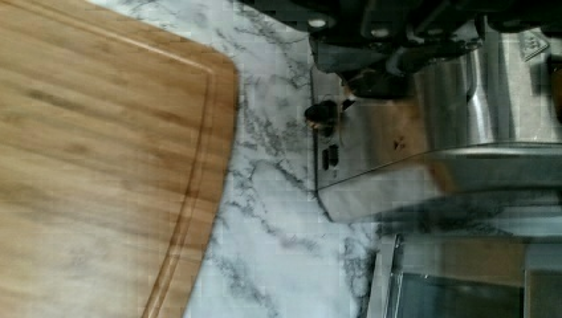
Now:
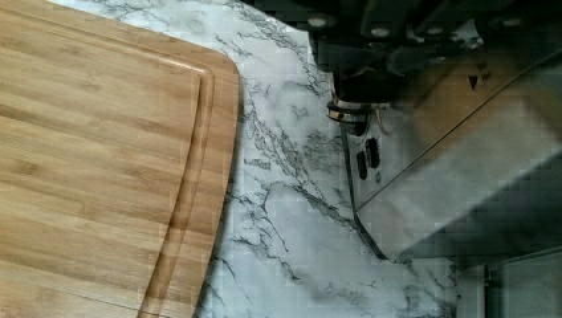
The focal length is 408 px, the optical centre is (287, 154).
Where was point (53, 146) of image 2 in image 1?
[96, 131]
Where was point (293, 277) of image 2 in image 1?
[269, 230]
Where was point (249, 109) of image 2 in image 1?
[242, 98]
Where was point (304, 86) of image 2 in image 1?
[286, 80]
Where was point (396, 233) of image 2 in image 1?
[343, 212]
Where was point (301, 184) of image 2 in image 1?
[279, 162]
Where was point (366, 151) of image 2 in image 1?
[329, 152]
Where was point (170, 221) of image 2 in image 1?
[185, 192]
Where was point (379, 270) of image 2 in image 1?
[329, 228]
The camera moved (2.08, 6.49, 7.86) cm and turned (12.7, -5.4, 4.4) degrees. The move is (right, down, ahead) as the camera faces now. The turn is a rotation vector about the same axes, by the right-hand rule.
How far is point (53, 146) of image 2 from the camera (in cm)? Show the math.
Match in image 1: (96, 131)
Lens distortion: small
Corrected for the turn = (96, 131) rotated by (-12.7, 5.4, -4.4) degrees = (141, 234)
Shift in x = 141 − 53 = 88 px
Pixels from centre = 141 − 287 = -146 px
Depth = (focal length × move right − pixels from centre × move ahead) / shift = (408 × 2.08 − (-146) × 7.86) / 88 = (848.64 − (-1147.56)) / 88 = 1996.2 / 88 = 22.7 cm
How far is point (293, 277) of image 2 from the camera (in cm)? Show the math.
Match in image 1: (269, 230)
Lens distortion: small
Corrected for the turn = (269, 230) rotated by (-12.7, 5.4, -4.4) degrees = (318, 329)
Shift in y = 329 − 277 = 52 px
Pixels from centre = 329 − 154 = 175 px
Depth = (focal length × move down − pixels from centre × move ahead) / shift = (408 × 6.49 − 175 × 7.86) / 52 = (2647.92 − 1375.5) / 52 = 1272.42 / 52 = 24.5 cm
